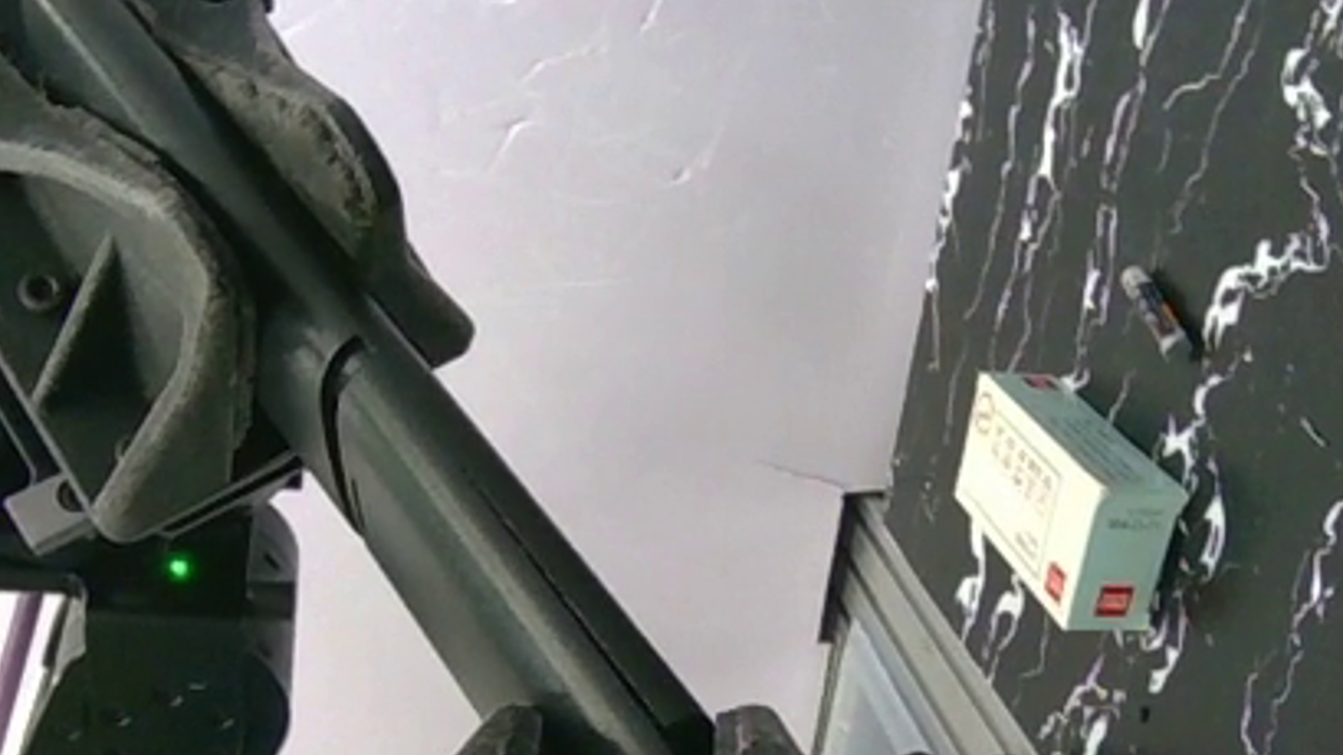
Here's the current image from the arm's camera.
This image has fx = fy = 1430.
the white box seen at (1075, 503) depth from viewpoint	49.3 cm.
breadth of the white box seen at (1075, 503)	6.0 cm.
